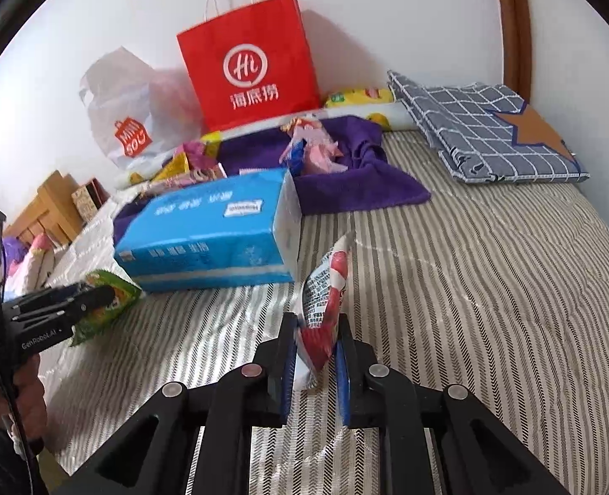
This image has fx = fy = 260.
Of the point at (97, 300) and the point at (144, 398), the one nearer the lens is the point at (144, 398).
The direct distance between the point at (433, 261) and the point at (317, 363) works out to 12.2 cm.
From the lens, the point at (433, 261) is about 17.6 cm away.
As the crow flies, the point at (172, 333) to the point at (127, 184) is 46.7 cm.
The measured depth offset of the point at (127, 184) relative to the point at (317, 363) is 36.5 cm.
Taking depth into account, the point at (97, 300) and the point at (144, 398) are 9.8 cm apart.
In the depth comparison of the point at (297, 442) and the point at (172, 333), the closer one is the point at (297, 442).
